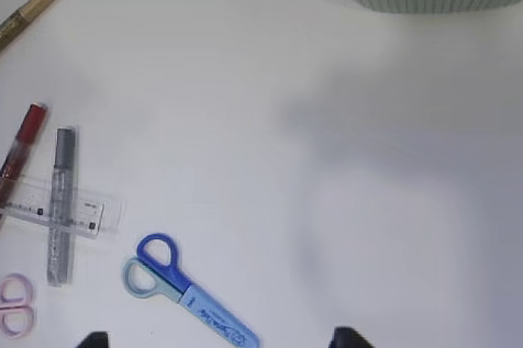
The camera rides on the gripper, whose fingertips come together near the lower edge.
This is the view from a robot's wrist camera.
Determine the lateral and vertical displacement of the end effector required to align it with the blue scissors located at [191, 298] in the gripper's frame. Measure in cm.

left 1.4, down 14.1

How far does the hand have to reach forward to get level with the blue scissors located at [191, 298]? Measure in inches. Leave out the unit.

9.9

